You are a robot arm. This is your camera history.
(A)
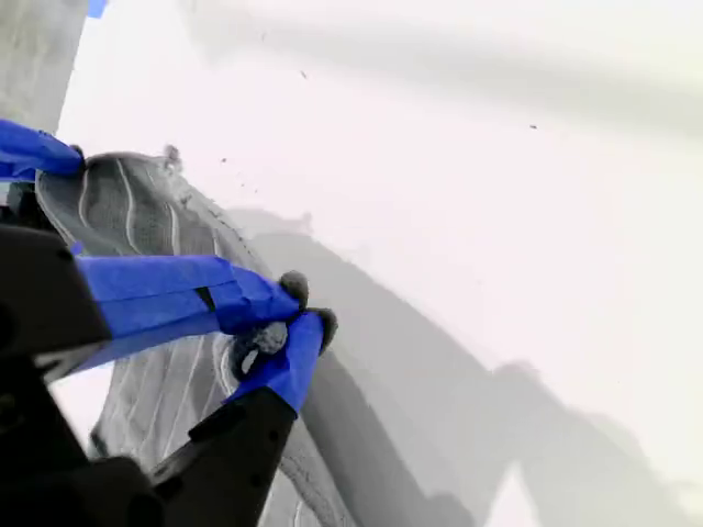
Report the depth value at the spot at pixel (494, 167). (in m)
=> 0.194 m
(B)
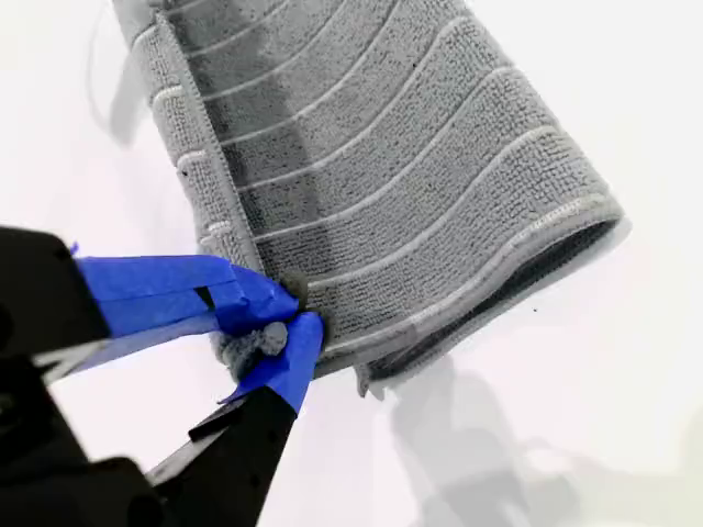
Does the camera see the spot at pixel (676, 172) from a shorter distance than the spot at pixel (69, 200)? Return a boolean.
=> True
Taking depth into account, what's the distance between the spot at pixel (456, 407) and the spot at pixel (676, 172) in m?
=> 0.096 m
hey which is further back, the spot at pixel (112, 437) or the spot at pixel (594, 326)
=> The spot at pixel (112, 437)
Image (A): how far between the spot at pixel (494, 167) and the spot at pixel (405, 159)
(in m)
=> 0.042 m
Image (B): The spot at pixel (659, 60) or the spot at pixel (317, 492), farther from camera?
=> The spot at pixel (317, 492)
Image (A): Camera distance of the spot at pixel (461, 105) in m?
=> 0.205 m
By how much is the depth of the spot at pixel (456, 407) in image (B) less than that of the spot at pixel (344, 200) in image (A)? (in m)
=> 0.072 m
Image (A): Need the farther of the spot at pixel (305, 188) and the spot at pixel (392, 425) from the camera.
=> The spot at pixel (305, 188)
